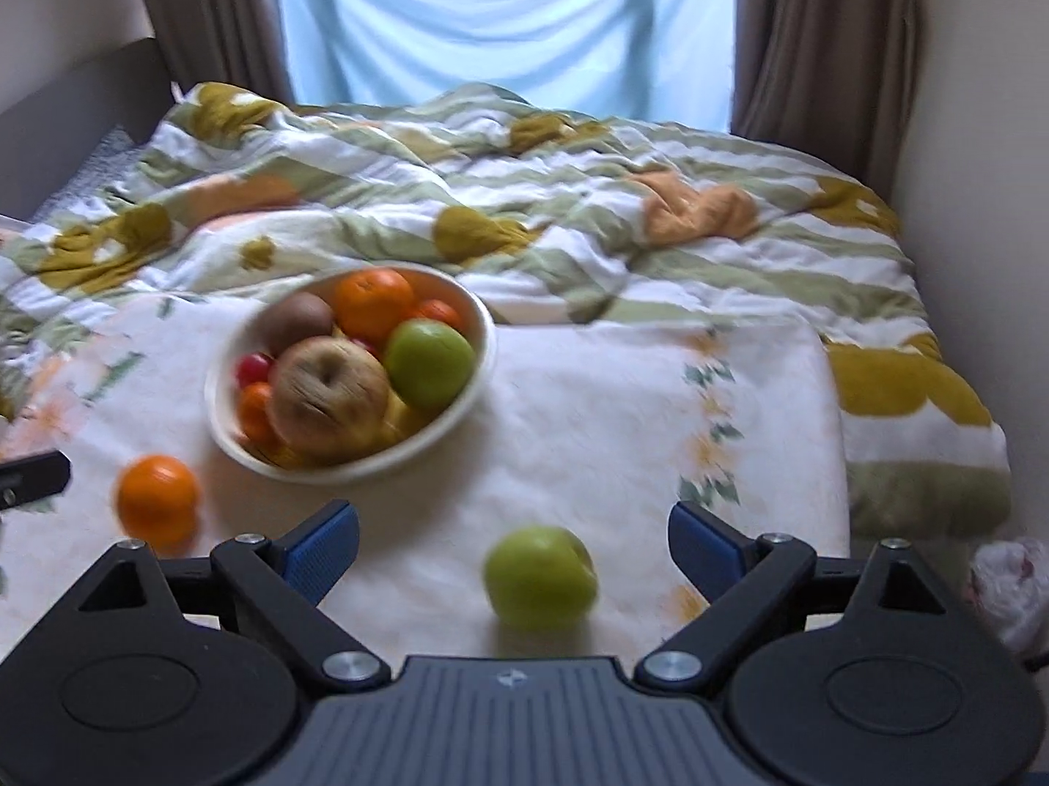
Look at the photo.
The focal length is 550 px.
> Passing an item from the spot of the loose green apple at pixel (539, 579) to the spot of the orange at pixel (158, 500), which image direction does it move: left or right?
Left
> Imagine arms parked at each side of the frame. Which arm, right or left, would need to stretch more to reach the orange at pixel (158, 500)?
Right
